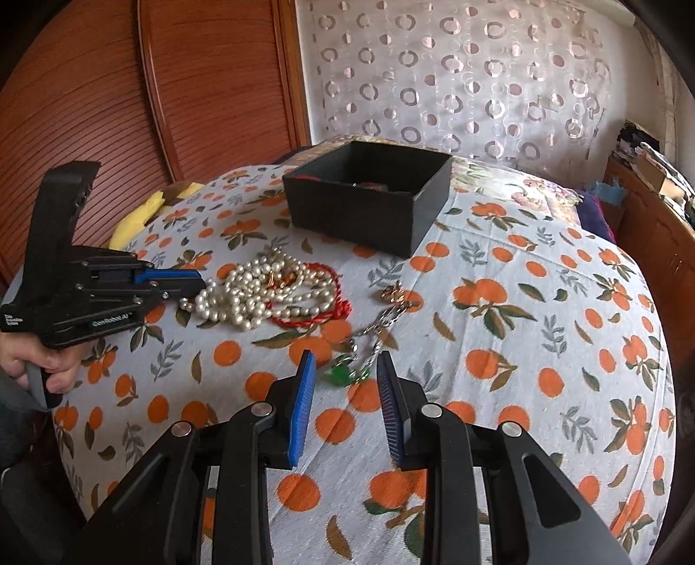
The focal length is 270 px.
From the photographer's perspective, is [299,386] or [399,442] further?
[299,386]

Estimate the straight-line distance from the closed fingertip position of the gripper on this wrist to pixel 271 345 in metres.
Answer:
0.063

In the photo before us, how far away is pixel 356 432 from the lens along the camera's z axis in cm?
12.5

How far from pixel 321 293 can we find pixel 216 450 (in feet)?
0.451

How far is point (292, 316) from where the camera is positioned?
0.602ft

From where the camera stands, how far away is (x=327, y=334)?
171 mm

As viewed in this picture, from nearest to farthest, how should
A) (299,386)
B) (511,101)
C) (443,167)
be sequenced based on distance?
1. (299,386)
2. (443,167)
3. (511,101)

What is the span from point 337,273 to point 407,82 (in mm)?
2044

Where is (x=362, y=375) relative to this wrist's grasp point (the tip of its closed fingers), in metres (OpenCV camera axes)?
(0.008, 0.011, 0.019)

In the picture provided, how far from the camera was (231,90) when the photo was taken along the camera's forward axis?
781 mm

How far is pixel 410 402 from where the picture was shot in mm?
84

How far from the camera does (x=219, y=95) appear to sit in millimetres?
748

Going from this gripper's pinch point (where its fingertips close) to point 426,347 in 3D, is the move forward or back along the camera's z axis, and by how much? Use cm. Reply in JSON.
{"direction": "forward", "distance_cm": 2.8}

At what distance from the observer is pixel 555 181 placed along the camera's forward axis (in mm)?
1426

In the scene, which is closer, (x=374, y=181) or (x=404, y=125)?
(x=374, y=181)

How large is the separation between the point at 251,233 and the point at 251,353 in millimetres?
149

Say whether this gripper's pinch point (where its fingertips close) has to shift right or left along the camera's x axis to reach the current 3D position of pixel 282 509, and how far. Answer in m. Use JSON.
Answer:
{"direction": "left", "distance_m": 0.032}

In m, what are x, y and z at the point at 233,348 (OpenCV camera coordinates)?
(-0.077, 0.038, 0.168)

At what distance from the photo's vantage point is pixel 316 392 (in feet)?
0.470

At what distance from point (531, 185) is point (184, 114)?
4.714 ft

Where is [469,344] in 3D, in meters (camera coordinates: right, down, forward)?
(0.078, 0.032, 0.154)

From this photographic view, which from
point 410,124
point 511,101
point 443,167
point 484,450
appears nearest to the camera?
point 484,450

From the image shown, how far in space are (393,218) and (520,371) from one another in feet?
0.456

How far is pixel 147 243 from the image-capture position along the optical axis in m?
0.291

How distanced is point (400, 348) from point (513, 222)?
0.208 m

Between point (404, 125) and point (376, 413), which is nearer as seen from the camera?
point (376, 413)

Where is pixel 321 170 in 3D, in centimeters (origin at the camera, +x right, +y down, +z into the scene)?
(-2.6, -13.0, 26.3)
